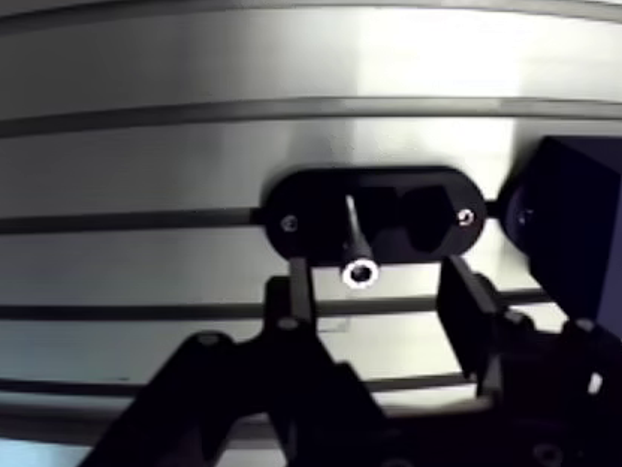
Operator: Could you estimate how far the black oval holder at <374, 216> is from the camera?
Robot: Somewhere near 0.260 m.
Operator: How far into the scene is pixel <79, 93>, counting from the camera?
Robot: Pixel <79, 93> sits about 0.241 m away.
Operator: Is pixel <450, 192> at less than 0.2 m from the camera? (Y/N)
Robot: N.
Operator: how far between the black oval holder at <374, 216> and pixel <450, 192>
Robot: Looks like 0.037 m.
Operator: does the camera sit more than 0.58 m from pixel <11, 138>
(Y/N)
Robot: N.
Operator: Report the point-to-point distance between pixel <256, 157> and pixel <79, 93>.
Robot: approx 0.087 m
Operator: does the camera sit more than 0.1 m from pixel <154, 259>
(Y/N)
Robot: Y.
Operator: So how far away from us is pixel <256, 157> in this picture?
Robot: That's 0.258 m.
